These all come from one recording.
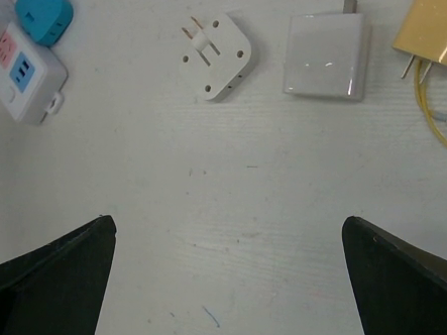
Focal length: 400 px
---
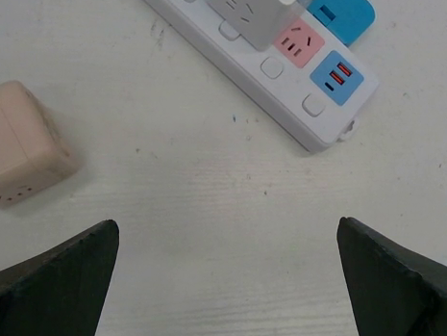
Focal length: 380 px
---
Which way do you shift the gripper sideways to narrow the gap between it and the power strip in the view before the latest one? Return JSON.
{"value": "left"}
